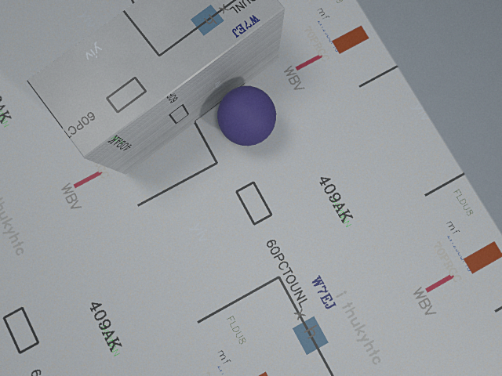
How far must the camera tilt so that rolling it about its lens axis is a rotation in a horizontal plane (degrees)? 6°
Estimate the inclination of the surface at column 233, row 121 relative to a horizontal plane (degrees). 37°
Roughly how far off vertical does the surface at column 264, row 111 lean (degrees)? 52°
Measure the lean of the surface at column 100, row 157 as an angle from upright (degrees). 0°
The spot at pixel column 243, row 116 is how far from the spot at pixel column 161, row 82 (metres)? 0.06 m
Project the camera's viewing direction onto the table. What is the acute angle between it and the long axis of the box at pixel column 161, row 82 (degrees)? 56°
